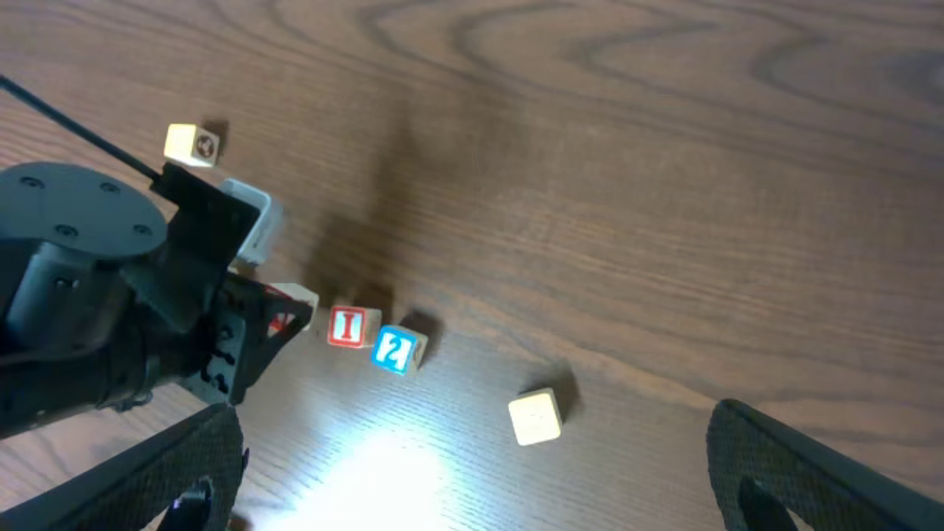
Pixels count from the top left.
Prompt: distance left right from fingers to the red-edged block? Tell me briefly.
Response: 8.8 cm to the left, approximately.

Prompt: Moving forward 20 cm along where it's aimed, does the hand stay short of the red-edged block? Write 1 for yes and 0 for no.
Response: 1

